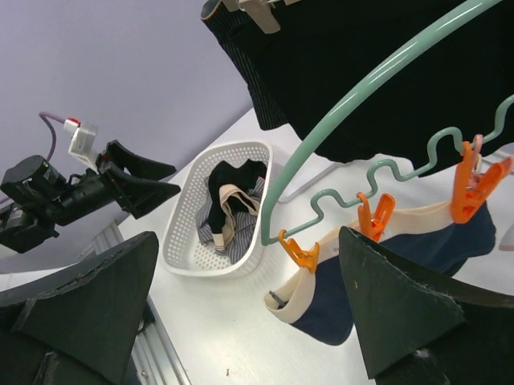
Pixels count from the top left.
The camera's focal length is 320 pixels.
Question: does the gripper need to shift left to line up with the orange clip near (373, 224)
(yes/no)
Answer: No

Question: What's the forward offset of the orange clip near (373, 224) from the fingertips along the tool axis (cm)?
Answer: 7.8 centimetres

